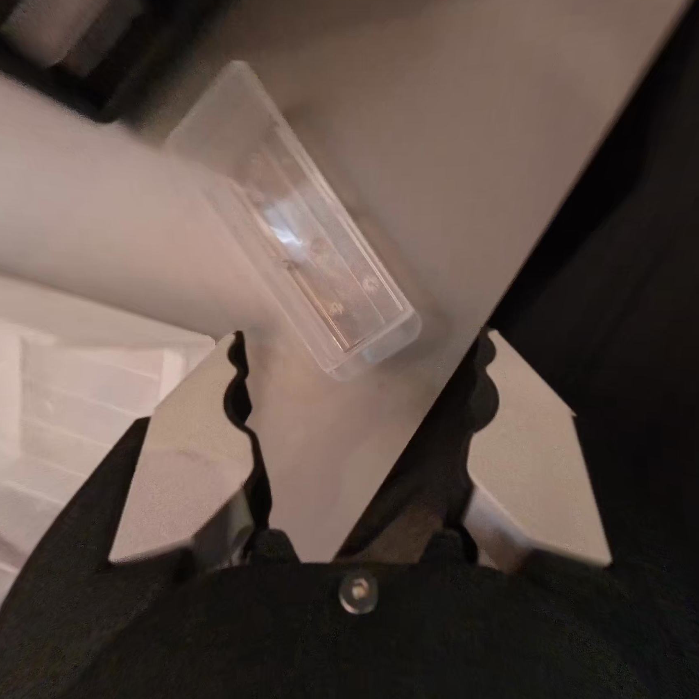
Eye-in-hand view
* **the spot at pixel (650, 469) z-depth:** 17.7 cm
* **the black cabinet at (66, 40) z-depth:** 16.8 cm
* **the spot at pixel (655, 151) z-depth:** 15.8 cm
* **the grey table at (458, 117) z-depth:** 17.5 cm
* **the spot at pixel (599, 487) z-depth:** 6.5 cm
* **the spot at pixel (559, 16) z-depth:** 15.8 cm
* **the spot at pixel (184, 20) depth:** 18.6 cm
* **distance from camera to the spot at pixel (274, 226):** 20.8 cm
